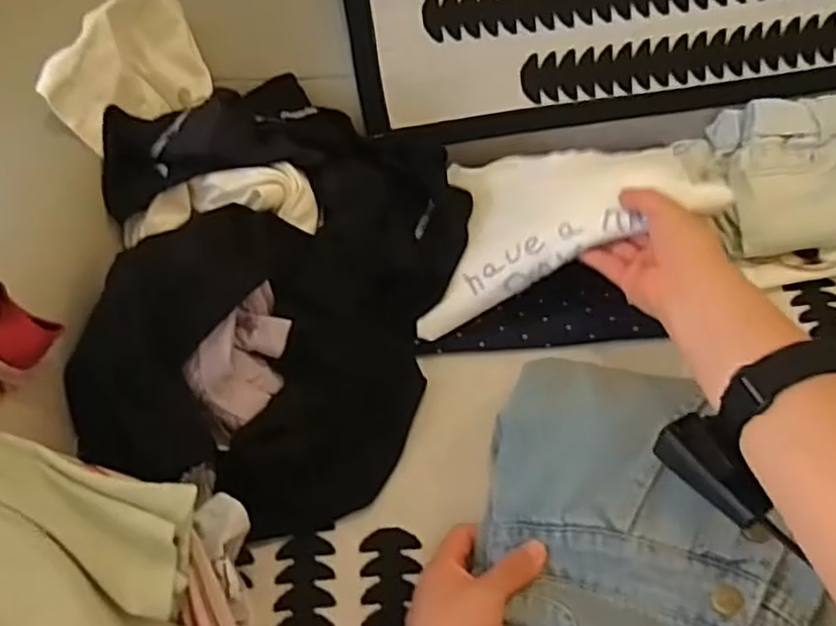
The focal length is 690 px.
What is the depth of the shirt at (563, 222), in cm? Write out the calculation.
Opposite edges: (417, 337), (733, 193)
True size ≈ 28.8 cm
Size in the image = √((733 - 417)² + (337 - 193)²) = 347 px
Depth = focal length × true size / size in the image = 690 × 28.8 / 347 = 57.3 cm
